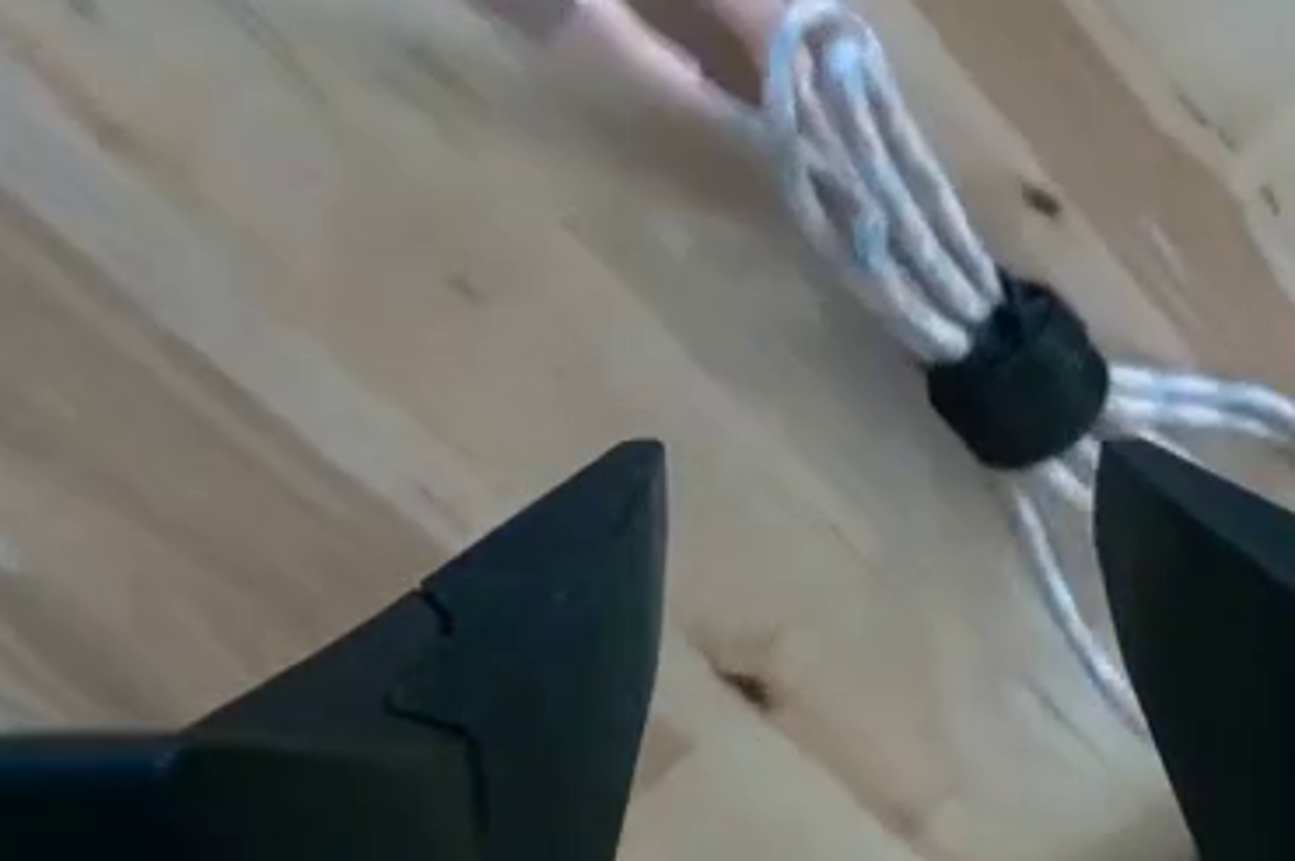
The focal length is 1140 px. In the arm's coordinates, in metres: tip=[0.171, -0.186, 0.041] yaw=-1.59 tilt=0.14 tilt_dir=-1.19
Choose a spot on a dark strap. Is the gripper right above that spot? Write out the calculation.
Dark strap: pixel (1023, 390)
Going straight down, the gripper lands at: (816, 297)
Gap right in the image ≈ 0.025 m
Gap up in the image ≈ -0.008 m
Image right, in the arm's axes = (cos(yaw), sin(yaw)) = (cos(-1.59), sin(-1.59)) = (-0.019, -1.000)
Image up, in the arm's axes = (-sin(yaw), cos(yaw)) = (1.000, -0.019)
Move = gap right × image right + gap up × image up = 0.025 × (-0.019, -1.000) + (-0.008) × (1.000, -0.019) = (-0.008, -0.025) m
Target = tip + move = (0.171, -0.186) + (-0.008, -0.025) = (0.163, -0.211) m
Length of the move = √((-0.008)² + (-0.025)²) = 0.026 m
Lined up (within 0.02 m)? 0.026 ≥ 0.02, so no
